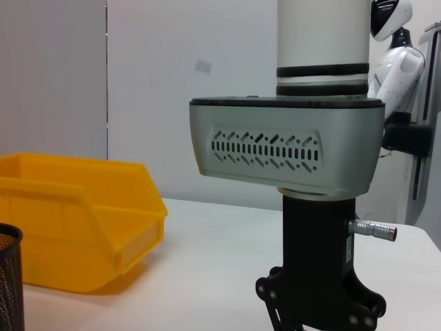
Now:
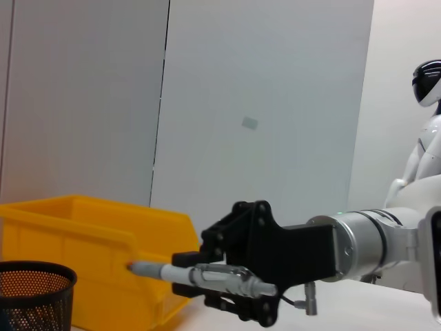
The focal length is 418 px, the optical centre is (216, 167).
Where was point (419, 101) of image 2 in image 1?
[374, 35]
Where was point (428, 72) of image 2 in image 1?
[382, 6]
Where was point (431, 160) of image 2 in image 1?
[387, 94]
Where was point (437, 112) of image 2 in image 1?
[391, 46]
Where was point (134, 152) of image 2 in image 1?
[83, 104]
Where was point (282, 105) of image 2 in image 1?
[235, 45]
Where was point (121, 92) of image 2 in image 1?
[61, 40]
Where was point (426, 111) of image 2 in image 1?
[382, 46]
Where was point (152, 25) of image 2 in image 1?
out of view
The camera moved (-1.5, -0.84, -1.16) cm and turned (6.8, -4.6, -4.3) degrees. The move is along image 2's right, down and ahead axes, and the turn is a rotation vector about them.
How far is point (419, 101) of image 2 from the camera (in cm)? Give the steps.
In image 1: (374, 35)
Lens distortion: small
With the camera's turn undone = (374, 35) rotated by (-6.8, 4.6, 4.3) degrees = (416, 98)
Shift in x = 416 - 419 = -3 px, too small to triangulate
Depth ~ 185.9 cm
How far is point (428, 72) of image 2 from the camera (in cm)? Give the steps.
In image 1: (382, 6)
Lens distortion: small
With the camera's turn undone = (382, 6) rotated by (-6.8, 4.6, 4.3) degrees = (425, 70)
Shift in x = 425 - 428 = -3 px, too small to triangulate
Depth ~ 180.4 cm
